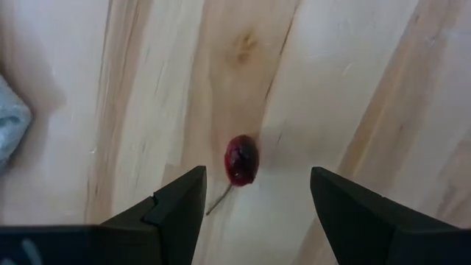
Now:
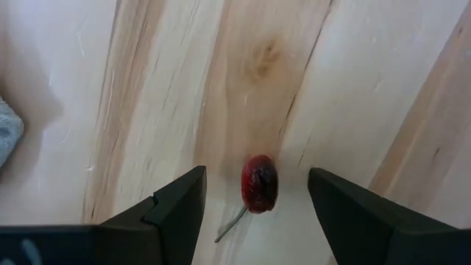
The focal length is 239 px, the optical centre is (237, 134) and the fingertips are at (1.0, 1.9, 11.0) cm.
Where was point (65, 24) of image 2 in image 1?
[64, 19]
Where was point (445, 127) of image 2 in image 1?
[408, 105]
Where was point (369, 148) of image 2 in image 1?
[339, 128]
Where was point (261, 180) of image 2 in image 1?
[243, 156]
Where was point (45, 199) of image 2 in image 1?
[54, 180]
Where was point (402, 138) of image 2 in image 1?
[369, 117]
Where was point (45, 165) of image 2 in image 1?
[52, 150]
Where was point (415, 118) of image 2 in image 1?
[380, 97]
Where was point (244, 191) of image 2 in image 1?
[228, 165]
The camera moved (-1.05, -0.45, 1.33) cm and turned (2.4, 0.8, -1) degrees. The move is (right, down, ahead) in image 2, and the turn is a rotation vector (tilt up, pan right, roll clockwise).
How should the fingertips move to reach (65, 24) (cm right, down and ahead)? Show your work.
Match in image 1: (64, 19)
Lens distortion: small
Without the rotation = (64, 19) rotated by (-2.4, -0.8, 1) degrees = (64, 27)
Shift in y = 27 - 24 = 3 px, too small to triangulate
Depth ≈ 12.7 cm
Right of the camera ≈ -9.3 cm
Down from the camera ≈ -5.9 cm
Offset = (right, down, depth) - fingertips = (-9.3, -5.9, 12.7) - (1.0, 1.9, 11.0) = (-10.3, -7.8, 1.7) cm
Between the fingers? no
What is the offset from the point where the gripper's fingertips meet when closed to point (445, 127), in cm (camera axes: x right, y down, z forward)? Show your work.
Match in image 1: (408, 105)
Lens distortion: small
Without the rotation = (408, 105) rotated by (-2.4, -0.8, 1) degrees = (403, 118)
Shift in x = 403 - 445 = -42 px
Pixels from centre = 403 - 237 = 166 px
Depth = (focal length × move right - pixels from centre × move ahead) / shift = (239 × (-1.05) - 166 × 1.33) / (-42) = (-250.95 - 220.78) / (-42) = -471.73 / (-42) = 11.2 cm
Right of the camera ≈ 9.9 cm
Down from the camera ≈ -0.3 cm
Offset = (right, down, depth) - fingertips = (9.9, -0.3, 11.2) - (1.0, 1.9, 11.0) = (8.9, -2.2, 0.2) cm
Between the fingers? no
